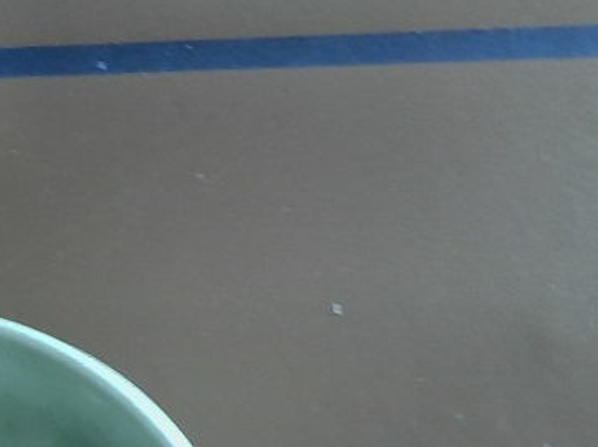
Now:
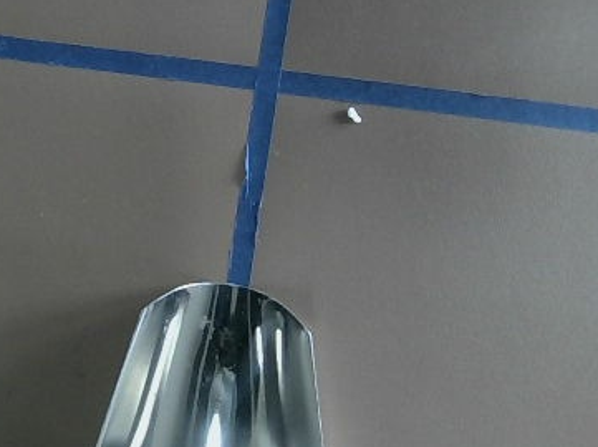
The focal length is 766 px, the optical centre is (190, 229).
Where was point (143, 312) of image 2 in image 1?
out of view
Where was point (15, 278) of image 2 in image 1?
out of view
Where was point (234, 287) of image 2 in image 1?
out of view
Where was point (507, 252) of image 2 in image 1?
out of view
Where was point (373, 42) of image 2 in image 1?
out of view
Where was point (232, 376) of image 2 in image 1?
out of view
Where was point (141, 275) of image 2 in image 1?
out of view
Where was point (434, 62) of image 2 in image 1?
out of view
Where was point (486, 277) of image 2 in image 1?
out of view
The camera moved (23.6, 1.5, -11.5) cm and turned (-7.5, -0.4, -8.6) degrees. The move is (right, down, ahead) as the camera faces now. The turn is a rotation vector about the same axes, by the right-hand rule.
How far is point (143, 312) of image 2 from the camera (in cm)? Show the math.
Same point in image 1: out of view, so can't triangulate
Depth by eye ~ 32.2 cm
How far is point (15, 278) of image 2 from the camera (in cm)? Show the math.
Same point in image 1: out of view, so can't triangulate
Depth by eye ~ 33.9 cm
